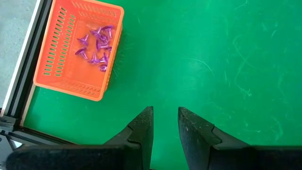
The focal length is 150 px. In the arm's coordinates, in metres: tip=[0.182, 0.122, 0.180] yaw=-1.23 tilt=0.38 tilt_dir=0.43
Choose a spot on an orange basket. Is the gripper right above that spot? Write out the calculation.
Orange basket: pixel (78, 49)
Going straight down, the gripper lands at: (161, 99)
Offset right in the image ≈ -0.158 m
Offset up in the image ≈ 0.096 m
Image right, in the arm's axes = (cos(yaw), sin(yaw)) = (cos(-1.23), sin(-1.23)) = (0.334, -0.942)
Image up, in the arm's axes = (-sin(yaw), cos(yaw)) = (0.942, 0.334)
Move = offset right × image right + offset up × image up = -0.158 × (0.334, -0.942) + 0.096 × (0.942, 0.334) = (0.038, 0.181) m
New position = tip + move = (0.182, 0.122) + (0.038, 0.181) = (0.220, 0.303) m
Length of the move = √(0.038² + 0.181²) = 0.185 m
Lined up (within 0.02 m)? 0.185 ≥ 0.02, so no
